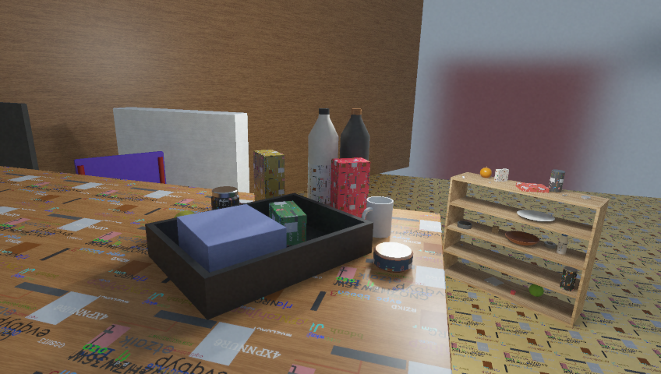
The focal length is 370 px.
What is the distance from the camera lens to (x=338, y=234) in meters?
0.765

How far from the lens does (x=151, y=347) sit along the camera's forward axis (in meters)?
0.529

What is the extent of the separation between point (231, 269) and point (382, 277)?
0.307 meters

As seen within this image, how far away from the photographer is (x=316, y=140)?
1.027 metres

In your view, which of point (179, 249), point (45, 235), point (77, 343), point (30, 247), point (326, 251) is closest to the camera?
point (77, 343)

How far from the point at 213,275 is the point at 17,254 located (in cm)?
53.5

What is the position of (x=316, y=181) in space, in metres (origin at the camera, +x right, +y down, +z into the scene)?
(-0.039, -0.015, 1.056)

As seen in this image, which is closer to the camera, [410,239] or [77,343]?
[77,343]

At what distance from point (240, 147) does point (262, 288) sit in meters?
1.618

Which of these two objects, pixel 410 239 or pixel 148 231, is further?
pixel 410 239

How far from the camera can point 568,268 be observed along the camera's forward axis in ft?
6.601

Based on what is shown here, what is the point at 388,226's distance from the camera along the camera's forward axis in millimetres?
943

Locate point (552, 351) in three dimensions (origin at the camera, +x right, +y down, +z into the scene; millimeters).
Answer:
(1093, 813, 1805)

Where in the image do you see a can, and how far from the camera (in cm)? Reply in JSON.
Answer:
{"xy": [393, 257], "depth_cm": 75.7}

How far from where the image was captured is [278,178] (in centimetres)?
107.4

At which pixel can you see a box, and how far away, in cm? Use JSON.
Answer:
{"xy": [268, 174], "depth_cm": 105.4}

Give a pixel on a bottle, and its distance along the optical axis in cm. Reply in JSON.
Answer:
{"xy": [321, 157], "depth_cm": 103.5}

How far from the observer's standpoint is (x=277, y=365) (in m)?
0.504

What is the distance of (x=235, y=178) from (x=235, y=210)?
4.550 ft

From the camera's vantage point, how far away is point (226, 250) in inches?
26.31
